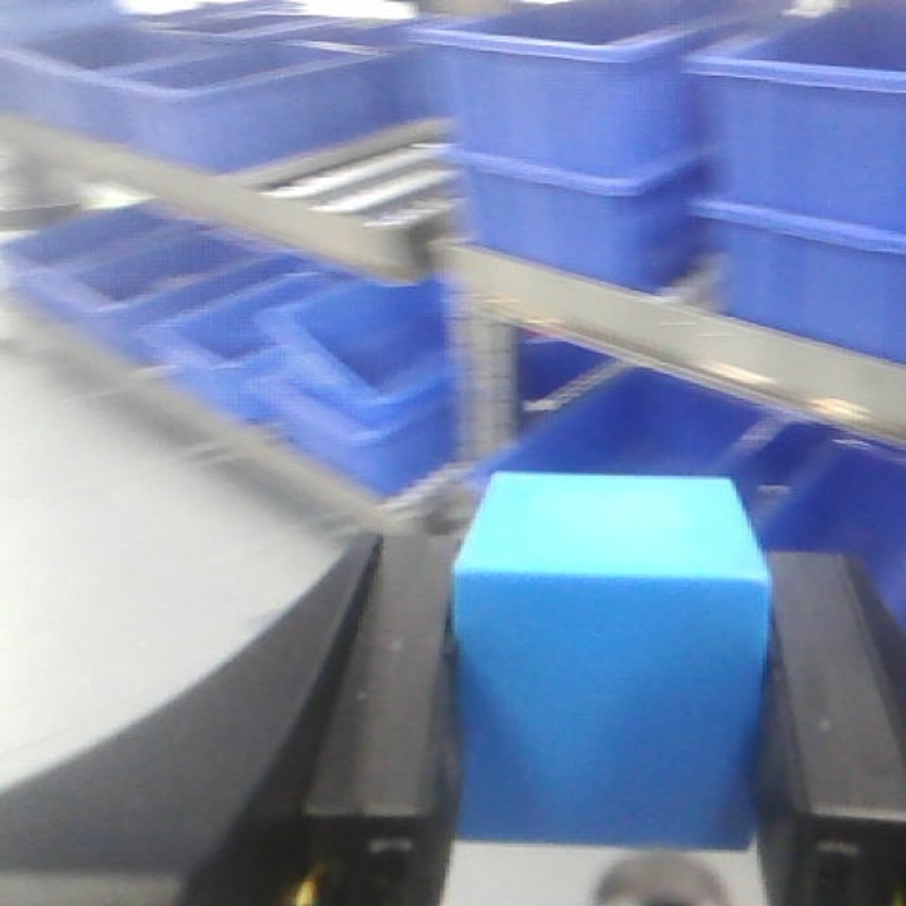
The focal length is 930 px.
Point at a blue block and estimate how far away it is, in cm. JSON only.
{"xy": [614, 595], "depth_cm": 9.8}
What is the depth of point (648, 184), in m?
1.19
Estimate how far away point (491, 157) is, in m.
1.29
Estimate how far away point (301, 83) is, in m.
1.85
